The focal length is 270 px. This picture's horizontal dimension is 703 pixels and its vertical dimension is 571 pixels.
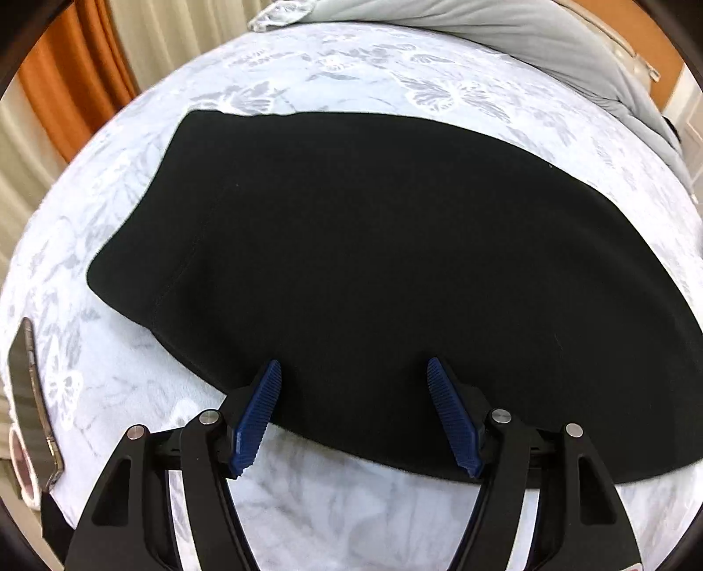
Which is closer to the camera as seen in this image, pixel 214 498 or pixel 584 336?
pixel 214 498

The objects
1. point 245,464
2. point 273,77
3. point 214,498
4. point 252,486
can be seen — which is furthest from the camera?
point 273,77

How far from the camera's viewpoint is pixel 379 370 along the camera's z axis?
4.54 inches

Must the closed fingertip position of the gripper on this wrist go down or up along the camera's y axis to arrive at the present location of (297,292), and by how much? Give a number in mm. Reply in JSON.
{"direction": "up", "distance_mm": 36}

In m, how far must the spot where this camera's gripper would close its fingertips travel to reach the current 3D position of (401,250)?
0.062

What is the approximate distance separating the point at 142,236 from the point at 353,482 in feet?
0.600

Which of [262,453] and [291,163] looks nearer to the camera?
[262,453]

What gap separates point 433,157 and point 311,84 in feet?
0.666

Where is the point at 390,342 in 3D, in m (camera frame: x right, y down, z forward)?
(0.017, 0.021, 0.119)

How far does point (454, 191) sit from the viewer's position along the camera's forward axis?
0.140 meters

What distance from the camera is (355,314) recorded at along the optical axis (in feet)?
0.403

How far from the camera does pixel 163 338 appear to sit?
0.116 meters

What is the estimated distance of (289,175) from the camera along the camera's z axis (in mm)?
144

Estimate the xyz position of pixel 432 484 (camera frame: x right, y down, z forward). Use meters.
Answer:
(0.037, 0.089, 0.102)

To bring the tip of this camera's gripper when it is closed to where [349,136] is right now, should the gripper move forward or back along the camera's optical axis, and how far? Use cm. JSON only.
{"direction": "forward", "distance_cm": 2.1}

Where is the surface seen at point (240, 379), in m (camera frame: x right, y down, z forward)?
(-0.051, 0.038, 0.113)

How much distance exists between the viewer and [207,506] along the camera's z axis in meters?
0.039

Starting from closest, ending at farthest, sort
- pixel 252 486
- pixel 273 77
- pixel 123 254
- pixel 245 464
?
pixel 245 464 → pixel 252 486 → pixel 123 254 → pixel 273 77

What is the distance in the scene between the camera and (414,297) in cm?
12.5

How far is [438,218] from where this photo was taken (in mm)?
136

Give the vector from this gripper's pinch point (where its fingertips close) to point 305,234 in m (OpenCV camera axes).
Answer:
(-0.024, -0.065, 0.004)

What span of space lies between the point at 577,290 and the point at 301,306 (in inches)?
6.40

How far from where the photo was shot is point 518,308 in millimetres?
123

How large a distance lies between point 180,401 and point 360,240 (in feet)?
0.414

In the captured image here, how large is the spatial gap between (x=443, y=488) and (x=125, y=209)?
0.296 meters

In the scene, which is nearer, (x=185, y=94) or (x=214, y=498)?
(x=214, y=498)

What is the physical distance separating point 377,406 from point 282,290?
0.224 ft
